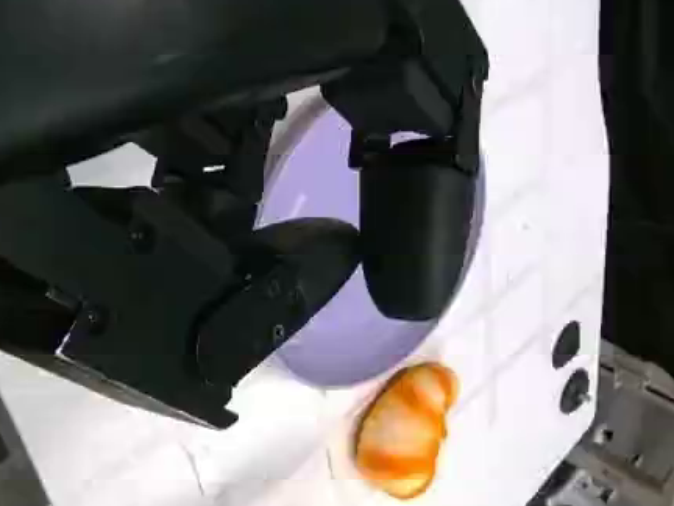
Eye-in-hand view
measured depth of the spot at column 545, row 166	20.1 in
the plate near column 334, row 338 → the spot at column 262, row 478 length	4.0 in
camera-to-plate near column 334, row 338 distance	15.7 in
camera range to the spot at column 417, row 397	17.8 in
